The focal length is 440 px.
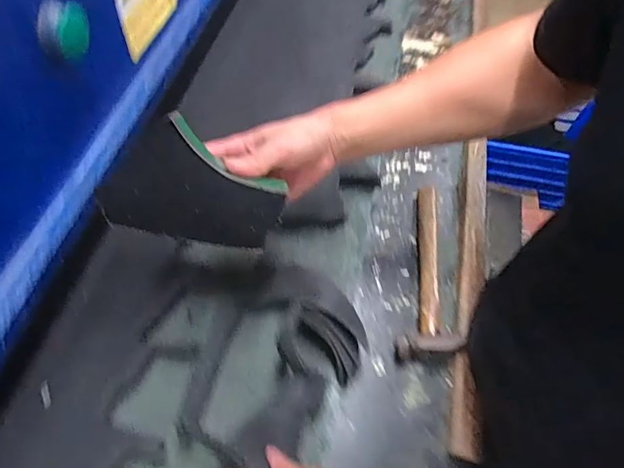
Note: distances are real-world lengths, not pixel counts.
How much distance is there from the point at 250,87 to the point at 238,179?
35.5 centimetres

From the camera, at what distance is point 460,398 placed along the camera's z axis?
1.528 feet

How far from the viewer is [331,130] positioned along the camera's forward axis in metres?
0.438

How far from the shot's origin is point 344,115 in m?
0.440

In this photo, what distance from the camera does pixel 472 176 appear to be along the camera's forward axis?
611 mm

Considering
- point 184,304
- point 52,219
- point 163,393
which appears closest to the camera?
point 52,219

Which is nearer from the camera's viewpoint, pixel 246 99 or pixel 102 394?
pixel 102 394

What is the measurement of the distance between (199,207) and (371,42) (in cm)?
50.8

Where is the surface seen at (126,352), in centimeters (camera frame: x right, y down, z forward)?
(-18.5, 11.9, 43.2)

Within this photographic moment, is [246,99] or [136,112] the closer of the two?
[136,112]

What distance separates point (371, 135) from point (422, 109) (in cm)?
5.3

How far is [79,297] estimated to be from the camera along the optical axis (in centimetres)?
42.9

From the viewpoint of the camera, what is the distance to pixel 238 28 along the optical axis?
0.671 m

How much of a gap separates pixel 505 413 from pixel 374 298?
0.186m

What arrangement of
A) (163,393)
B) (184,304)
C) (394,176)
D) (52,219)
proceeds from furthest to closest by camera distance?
(394,176)
(184,304)
(163,393)
(52,219)

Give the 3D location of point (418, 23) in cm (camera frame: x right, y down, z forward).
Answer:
(19.4, -38.6, 83.7)

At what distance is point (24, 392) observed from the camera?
0.382 meters

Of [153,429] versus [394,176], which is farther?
[394,176]

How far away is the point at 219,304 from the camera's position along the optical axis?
0.470 m

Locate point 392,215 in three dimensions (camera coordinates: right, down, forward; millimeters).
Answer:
(106, -24, 602)

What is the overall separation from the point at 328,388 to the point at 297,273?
12.9cm

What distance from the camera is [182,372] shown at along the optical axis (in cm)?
43.5

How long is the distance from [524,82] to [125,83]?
0.391m
